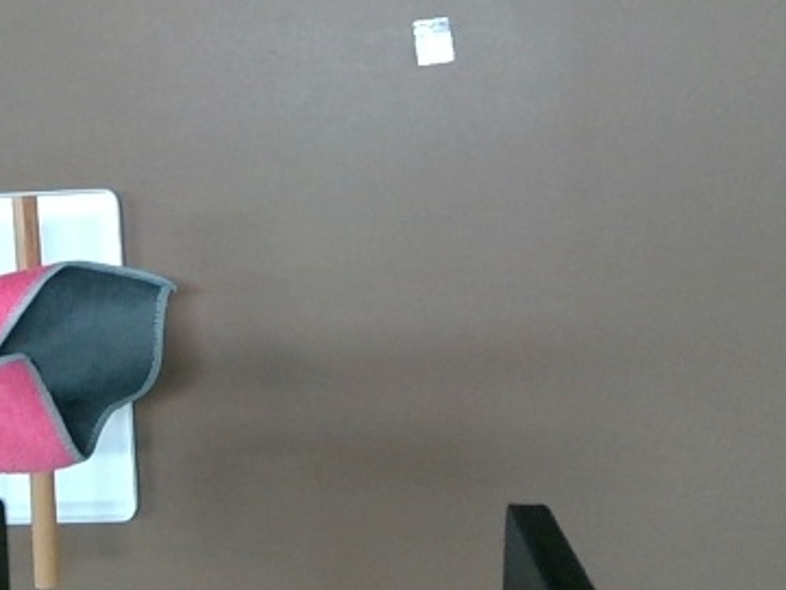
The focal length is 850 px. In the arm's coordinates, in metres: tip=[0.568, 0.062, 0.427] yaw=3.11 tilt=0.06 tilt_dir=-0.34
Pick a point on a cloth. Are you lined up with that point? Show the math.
Cloth: at (3, 377)
Where the gripper would land: (336, 246)
Offset right in the picture ≈ -0.183 m
Offset up in the picture ≈ -0.055 m
Picture right, in the arm's axes = (cos(yaw), sin(yaw)) = (cos(3.11), sin(3.11)) = (-1.000, 0.032)
Picture up, in the arm's axes = (-sin(yaw), cos(yaw)) = (-0.032, -1.000)
Move = offset right * picture right + offset up * picture up = -0.183 * (-1.000, 0.032) + (-0.055) * (-0.032, -1.000) = (0.185, 0.049) m
Target = tip + move = (0.568, 0.062) + (0.185, 0.049) = (0.753, 0.111) m
Length of the move = sqrt(0.185^2 + 0.049^2) = 0.191 m
Lined up (within 0.02 m)? 0.191 >= 0.02, so no
